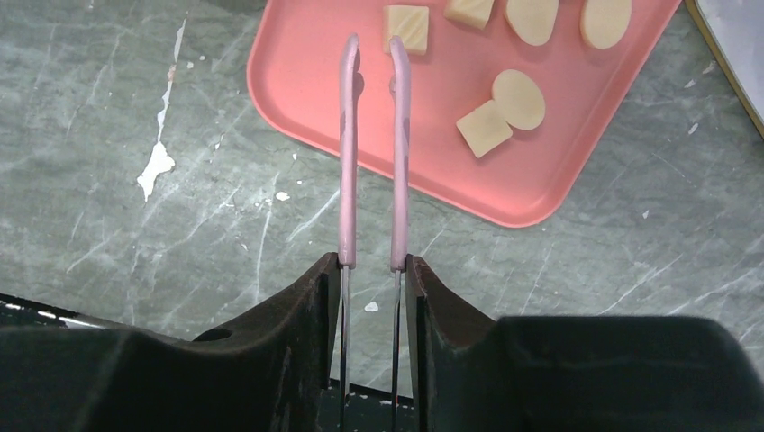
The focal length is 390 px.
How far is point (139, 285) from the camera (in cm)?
27.7
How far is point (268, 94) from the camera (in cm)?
24.1
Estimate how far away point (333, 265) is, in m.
0.131
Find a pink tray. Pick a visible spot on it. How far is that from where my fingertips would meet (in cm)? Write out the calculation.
Where the fingertips would meet: at (373, 263), depth ≈ 14.9 cm
Pink tray: at (510, 186), depth ≈ 27.3 cm
Ahead = object depth - fingertip depth = 27.3 - 14.9 = 12.4 cm
Right of the fingertips ≈ 9.0 cm
Down from the fingertips ≈ -3.8 cm
Distance = √(ahead² + right² + down²) = √(12.4² + 9.0² + (-3.8)²) = 15.8 cm
